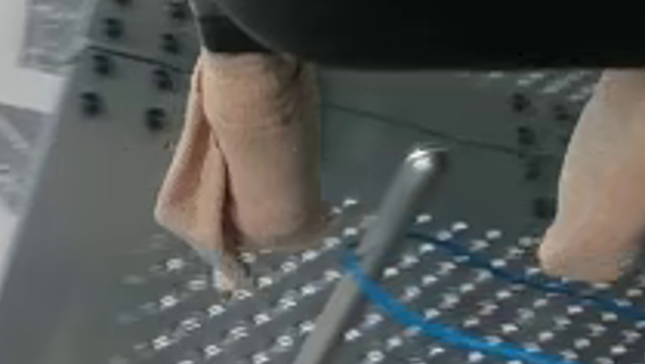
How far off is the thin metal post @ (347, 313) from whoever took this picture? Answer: Its depth is about 30.8 centimetres.
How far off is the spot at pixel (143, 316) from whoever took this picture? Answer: Its depth is about 38.8 centimetres.
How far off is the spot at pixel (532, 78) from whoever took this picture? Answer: Its depth is about 59.3 centimetres.
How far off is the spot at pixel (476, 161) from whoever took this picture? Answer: Its depth is about 52.1 centimetres.
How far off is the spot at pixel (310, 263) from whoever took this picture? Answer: Its depth is about 43.4 centimetres.
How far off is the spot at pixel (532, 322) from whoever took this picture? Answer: Its depth is about 45.2 centimetres.
